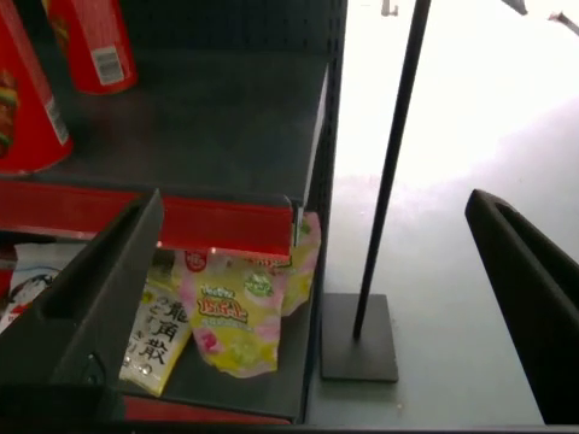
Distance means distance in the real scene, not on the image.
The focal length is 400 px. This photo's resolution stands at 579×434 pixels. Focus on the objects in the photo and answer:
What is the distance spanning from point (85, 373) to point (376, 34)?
286.5 centimetres

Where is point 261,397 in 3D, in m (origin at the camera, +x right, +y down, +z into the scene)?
(-0.042, 0.272, 0.599)

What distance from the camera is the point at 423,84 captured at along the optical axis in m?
2.249

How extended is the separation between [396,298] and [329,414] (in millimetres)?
441

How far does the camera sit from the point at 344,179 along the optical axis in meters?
1.726

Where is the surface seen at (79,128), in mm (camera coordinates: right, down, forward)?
(-193, -81, 364)

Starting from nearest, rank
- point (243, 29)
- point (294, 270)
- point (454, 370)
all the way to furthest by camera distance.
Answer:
1. point (243, 29)
2. point (294, 270)
3. point (454, 370)

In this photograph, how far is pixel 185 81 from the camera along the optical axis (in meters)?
0.448

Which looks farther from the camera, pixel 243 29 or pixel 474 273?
pixel 474 273

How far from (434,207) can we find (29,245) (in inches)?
54.94

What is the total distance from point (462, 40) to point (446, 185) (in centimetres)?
144.3

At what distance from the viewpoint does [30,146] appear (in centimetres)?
29.4

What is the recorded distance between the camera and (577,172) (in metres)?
1.831

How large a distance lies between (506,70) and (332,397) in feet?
7.194

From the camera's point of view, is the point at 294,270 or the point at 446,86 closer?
the point at 294,270

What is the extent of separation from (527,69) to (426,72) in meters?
0.615

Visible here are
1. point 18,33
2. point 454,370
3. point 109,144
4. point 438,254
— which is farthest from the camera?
point 438,254

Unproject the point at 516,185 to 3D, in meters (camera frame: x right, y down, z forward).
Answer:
(0.996, -0.139, 1.760)

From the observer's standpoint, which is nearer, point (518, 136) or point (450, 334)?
point (450, 334)

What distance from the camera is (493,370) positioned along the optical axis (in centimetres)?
119.0

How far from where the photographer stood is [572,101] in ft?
7.183

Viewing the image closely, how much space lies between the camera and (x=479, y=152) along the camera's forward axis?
6.173 feet

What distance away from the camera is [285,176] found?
1.007 ft
